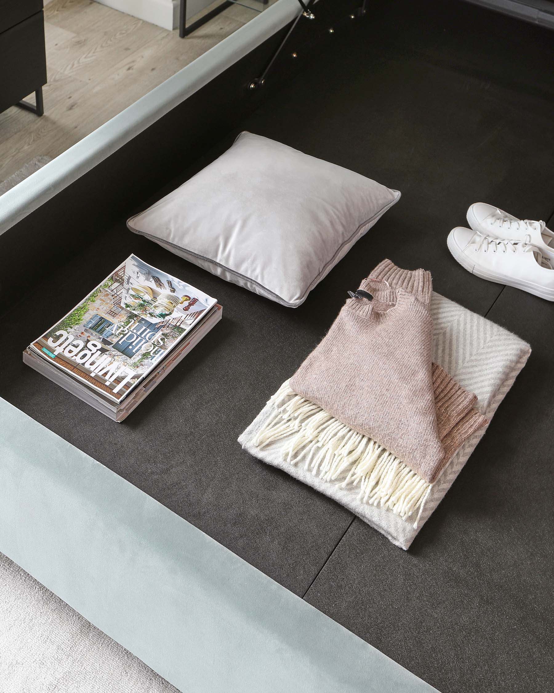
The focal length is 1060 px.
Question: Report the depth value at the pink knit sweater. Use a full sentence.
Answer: The range from the camera to the pink knit sweater is 1.73 m.

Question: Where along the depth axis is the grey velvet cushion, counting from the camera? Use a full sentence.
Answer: Seen from the camera, the grey velvet cushion lies at a depth of 1.90 m.

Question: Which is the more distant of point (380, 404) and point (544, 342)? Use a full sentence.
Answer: Checking point (380, 404) against point (544, 342), the farther from the camera turns out to be point (544, 342).

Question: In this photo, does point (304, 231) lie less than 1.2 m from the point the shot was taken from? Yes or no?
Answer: No

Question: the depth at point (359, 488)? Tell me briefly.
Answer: Measured from the camera, point (359, 488) is 1.66 m away.

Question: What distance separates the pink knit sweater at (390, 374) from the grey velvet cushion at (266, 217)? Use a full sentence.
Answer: The distance from the pink knit sweater at (390, 374) to the grey velvet cushion at (266, 217) is 0.38 m.

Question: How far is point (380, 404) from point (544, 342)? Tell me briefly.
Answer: As the crow flies, point (380, 404) to point (544, 342) is 0.43 m.

